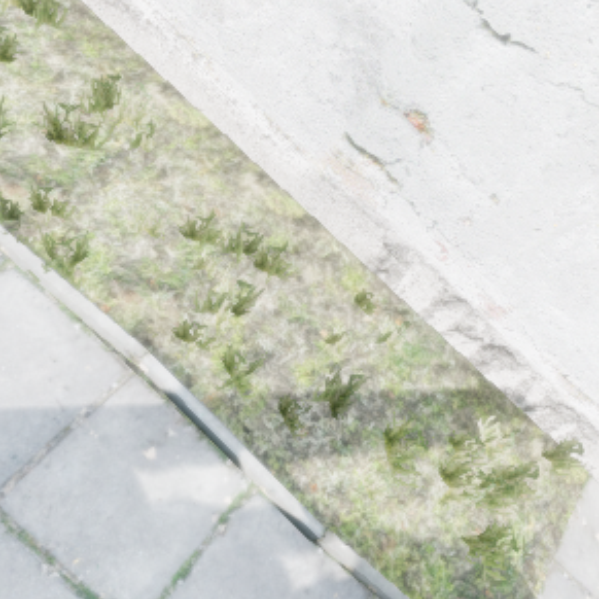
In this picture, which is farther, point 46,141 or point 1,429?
point 46,141

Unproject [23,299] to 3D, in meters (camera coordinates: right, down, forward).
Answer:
(-1.61, -0.02, 4.10)

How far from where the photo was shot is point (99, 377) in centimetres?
408

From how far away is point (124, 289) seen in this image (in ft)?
14.2

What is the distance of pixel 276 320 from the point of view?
15.2ft

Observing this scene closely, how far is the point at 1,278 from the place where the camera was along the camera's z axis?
4.11m

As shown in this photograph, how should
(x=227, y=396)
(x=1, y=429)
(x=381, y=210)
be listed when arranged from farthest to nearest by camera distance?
(x=381, y=210) > (x=227, y=396) > (x=1, y=429)

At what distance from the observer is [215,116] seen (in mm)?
5035

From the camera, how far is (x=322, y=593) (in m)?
4.02

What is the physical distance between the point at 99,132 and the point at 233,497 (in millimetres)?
2640

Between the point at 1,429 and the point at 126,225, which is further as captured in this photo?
the point at 126,225

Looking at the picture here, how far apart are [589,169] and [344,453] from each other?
92.9 inches

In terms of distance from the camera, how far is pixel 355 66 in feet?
12.8

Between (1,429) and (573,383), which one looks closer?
(1,429)

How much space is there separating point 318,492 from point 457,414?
1258 millimetres

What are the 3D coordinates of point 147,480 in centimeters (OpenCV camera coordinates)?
(-84, 102, 394)

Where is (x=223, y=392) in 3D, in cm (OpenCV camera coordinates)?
(-46, 57, 430)

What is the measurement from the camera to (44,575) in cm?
360

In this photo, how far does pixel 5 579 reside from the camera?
11.6 feet

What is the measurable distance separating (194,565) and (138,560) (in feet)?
0.99

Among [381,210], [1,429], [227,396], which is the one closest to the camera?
[1,429]

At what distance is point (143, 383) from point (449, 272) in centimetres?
215

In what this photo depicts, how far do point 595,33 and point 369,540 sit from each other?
321 cm
